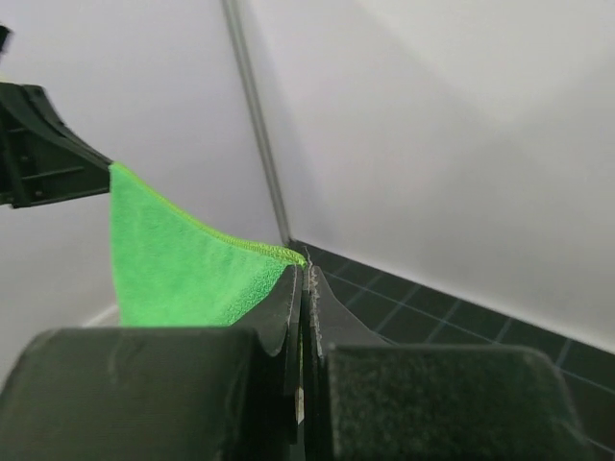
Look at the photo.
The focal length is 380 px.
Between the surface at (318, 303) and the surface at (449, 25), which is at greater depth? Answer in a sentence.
The surface at (449, 25) sits farther back.

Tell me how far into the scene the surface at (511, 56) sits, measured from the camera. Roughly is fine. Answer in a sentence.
I'd estimate 0.58 meters.

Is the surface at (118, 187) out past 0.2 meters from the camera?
yep

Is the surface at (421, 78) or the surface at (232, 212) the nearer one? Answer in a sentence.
The surface at (421, 78) is closest.

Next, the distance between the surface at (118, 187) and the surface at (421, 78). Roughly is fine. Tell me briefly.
About 0.59 meters, straight-line.

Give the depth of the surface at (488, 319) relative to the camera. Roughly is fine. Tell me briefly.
Approximately 0.78 meters.

